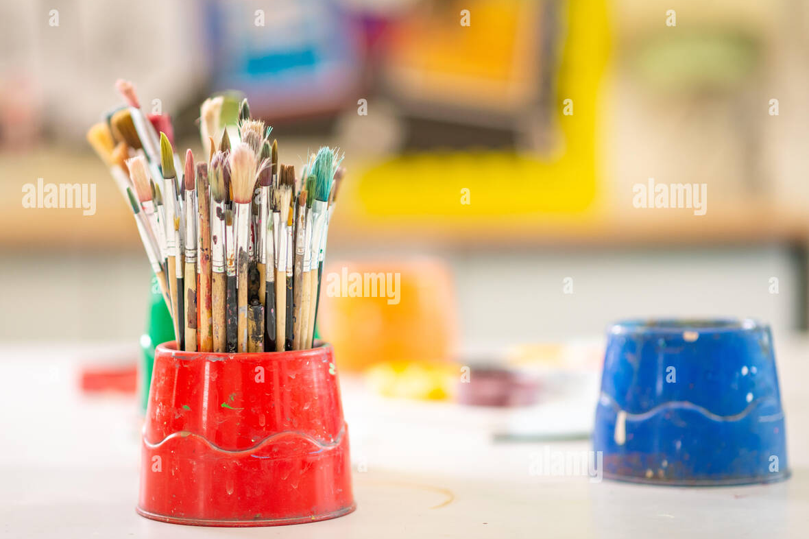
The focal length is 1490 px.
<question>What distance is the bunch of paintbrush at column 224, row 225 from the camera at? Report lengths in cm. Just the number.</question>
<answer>66.1</answer>
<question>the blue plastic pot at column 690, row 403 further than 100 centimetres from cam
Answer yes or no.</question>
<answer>no</answer>
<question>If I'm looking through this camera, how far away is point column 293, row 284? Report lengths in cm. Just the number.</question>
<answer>67.6</answer>
